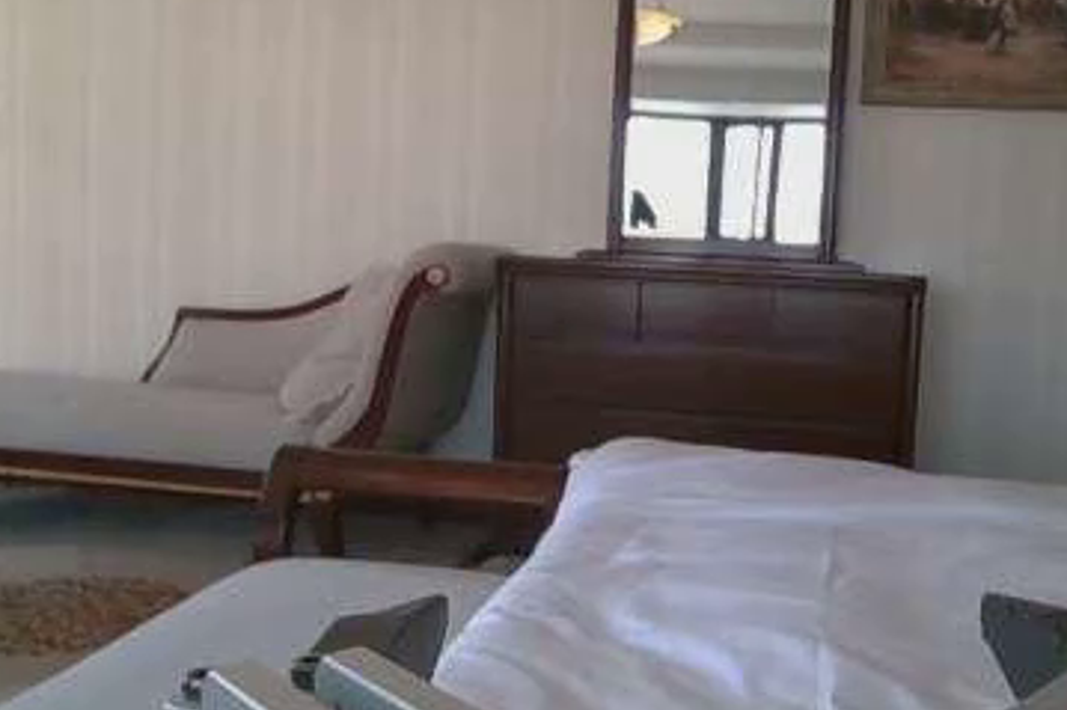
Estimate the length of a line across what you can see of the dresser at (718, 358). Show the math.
Actual size ≈ 113.7 cm
Edge pixels: (497, 357), (919, 360)
Size in the image = √((919 − 497)² + (360 − 357)²) = 422 px
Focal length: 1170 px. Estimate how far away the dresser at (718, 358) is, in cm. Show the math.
Depth = focal length × actual size / size in the image = 1170 × 113.7 / 422 = 315.2 cm
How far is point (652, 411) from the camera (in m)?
3.168
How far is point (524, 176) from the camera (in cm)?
366.8
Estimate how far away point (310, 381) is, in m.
3.262
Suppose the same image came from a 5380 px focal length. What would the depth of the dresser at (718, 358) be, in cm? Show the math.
Depth = focal length × actual size / size in the image = 5380 × 113.7 / 422 = 1449.5 cm
